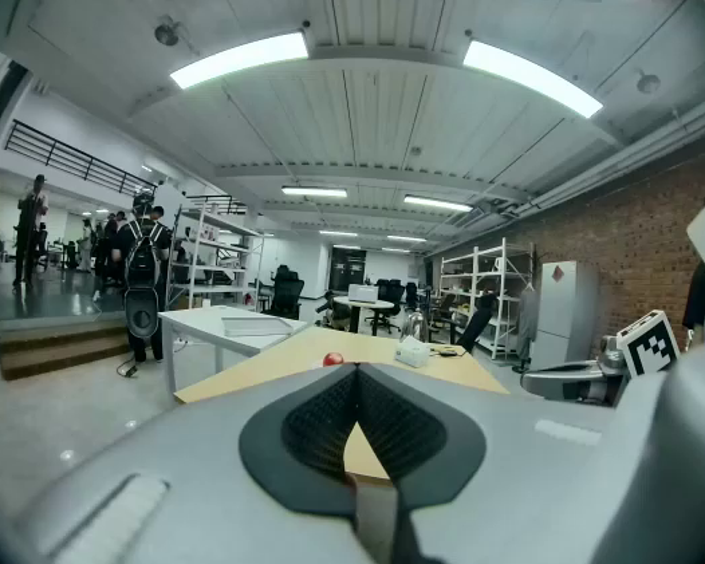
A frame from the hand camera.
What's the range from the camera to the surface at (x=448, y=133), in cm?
184.3 cm
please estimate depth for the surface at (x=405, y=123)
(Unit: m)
1.826 m
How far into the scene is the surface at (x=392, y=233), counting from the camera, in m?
5.361 m
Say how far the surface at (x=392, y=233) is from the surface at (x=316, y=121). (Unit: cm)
379.9 cm
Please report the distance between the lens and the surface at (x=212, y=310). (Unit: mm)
1308 mm
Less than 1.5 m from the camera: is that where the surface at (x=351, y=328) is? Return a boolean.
false
